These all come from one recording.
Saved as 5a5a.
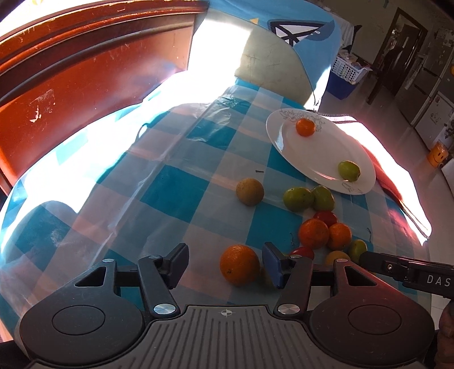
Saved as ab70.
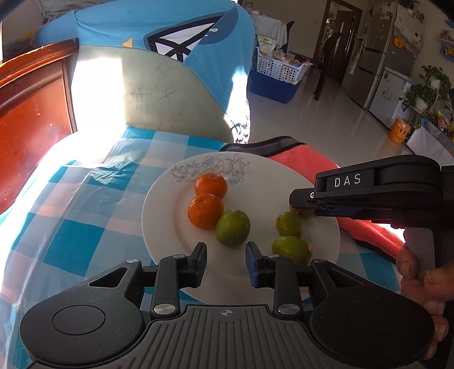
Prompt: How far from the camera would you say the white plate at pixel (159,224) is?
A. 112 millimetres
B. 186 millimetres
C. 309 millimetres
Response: B

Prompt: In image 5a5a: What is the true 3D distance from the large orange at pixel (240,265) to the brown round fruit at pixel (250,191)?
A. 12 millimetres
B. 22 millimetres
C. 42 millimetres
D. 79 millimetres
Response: D

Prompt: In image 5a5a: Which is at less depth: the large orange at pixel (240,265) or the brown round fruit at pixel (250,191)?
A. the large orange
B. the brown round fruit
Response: A

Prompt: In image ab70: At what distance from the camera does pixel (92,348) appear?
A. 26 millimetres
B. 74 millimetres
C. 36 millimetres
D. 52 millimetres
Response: C

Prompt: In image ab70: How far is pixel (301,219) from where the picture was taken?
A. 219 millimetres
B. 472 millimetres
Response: A

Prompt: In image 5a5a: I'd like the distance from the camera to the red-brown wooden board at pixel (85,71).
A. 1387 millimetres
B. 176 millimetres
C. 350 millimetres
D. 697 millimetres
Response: B

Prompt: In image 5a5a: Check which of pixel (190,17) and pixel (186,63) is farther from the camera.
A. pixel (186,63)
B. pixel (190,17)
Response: A

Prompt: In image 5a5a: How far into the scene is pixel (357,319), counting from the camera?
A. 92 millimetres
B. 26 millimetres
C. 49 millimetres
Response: C

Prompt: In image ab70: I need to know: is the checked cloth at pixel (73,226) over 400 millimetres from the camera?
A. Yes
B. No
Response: B

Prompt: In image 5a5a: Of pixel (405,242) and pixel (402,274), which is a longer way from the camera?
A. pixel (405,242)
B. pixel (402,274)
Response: A

